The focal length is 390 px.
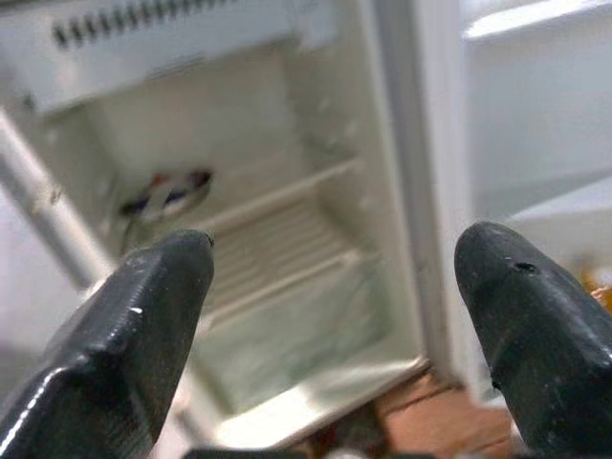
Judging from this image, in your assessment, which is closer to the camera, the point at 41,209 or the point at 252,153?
the point at 41,209

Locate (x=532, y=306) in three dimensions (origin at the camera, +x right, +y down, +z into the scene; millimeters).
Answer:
(40, 14, 69)

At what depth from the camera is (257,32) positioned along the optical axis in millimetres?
499

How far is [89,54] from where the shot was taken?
0.44 meters

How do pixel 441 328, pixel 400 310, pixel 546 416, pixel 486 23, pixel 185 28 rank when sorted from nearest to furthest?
pixel 546 416 < pixel 486 23 < pixel 185 28 < pixel 441 328 < pixel 400 310

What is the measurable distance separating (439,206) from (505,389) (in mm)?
401

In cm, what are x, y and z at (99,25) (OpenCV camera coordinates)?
(-23.5, -22.9, 43.8)

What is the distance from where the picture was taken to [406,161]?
0.51m

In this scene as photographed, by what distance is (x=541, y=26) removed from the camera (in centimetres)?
36.0

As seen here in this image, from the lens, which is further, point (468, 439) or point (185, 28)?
point (468, 439)

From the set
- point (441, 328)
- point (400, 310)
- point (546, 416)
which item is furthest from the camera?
point (400, 310)

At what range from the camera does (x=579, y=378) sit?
59mm

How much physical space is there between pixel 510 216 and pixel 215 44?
42.4 cm

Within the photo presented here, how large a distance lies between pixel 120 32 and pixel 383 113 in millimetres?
329

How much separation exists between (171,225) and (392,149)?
36.3 cm

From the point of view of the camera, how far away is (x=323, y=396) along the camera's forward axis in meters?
0.77

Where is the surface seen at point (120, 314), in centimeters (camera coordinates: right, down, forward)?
(-3.0, 1.4, 6.2)

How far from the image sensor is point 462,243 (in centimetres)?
10.0

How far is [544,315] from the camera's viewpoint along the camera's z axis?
6.6 cm

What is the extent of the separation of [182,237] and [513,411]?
0.259 feet

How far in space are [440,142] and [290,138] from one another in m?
0.47

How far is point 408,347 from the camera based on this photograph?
78.3 centimetres
